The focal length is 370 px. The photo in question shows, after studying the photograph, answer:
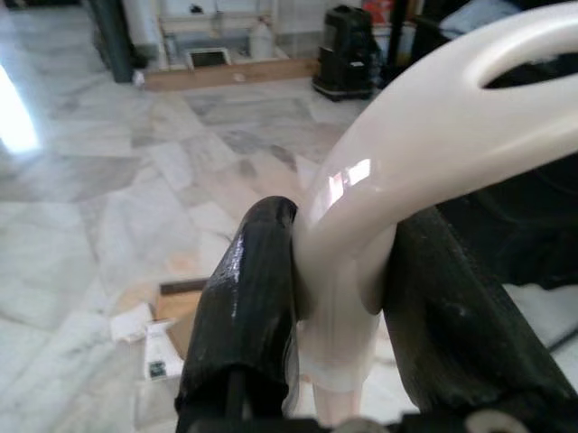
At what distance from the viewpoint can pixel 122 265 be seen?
103.2 cm

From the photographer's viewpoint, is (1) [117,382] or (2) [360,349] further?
(1) [117,382]

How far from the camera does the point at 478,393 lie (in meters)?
0.09

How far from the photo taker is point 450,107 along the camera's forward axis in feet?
0.27

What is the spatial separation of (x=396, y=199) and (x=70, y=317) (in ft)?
3.41

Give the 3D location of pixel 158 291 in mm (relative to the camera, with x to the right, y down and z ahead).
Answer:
(-343, 209, 962)

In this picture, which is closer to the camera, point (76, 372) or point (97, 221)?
point (76, 372)

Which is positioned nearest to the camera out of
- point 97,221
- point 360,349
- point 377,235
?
point 377,235

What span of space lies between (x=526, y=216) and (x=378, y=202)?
92.8cm

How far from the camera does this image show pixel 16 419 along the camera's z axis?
2.520 feet

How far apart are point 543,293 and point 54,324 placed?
1.25 meters

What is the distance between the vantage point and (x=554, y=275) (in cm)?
96.0

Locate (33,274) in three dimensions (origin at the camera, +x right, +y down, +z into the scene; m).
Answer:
(-0.704, 0.171, 1.006)

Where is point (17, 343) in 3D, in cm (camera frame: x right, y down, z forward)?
(-64.5, 31.1, 86.9)

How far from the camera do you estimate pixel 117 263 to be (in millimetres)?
1038

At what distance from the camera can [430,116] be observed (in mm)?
85

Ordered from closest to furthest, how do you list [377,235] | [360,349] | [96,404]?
[377,235]
[360,349]
[96,404]

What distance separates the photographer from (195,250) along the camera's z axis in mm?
1077

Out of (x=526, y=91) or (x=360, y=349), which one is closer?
(x=526, y=91)

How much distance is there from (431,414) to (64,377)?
3.167 feet

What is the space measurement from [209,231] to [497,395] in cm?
109.4

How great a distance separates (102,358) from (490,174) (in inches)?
37.74

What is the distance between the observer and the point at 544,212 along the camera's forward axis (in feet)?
2.81
